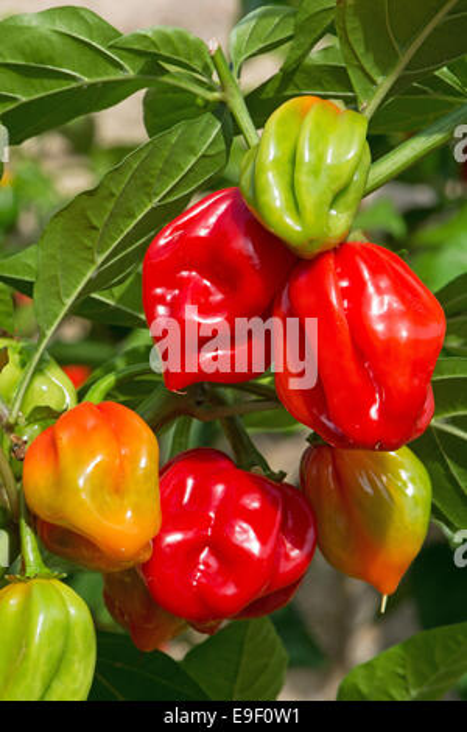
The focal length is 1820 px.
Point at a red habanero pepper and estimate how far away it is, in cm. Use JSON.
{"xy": [361, 348], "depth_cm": 41.4}
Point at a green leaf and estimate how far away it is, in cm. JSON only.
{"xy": [123, 217], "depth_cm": 45.6}
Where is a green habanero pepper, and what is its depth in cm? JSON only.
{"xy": [307, 173], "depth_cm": 40.5}
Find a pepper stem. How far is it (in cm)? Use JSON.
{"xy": [234, 95], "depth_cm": 46.4}
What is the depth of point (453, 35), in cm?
44.1
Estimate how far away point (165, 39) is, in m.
0.47
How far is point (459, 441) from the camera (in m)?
0.49
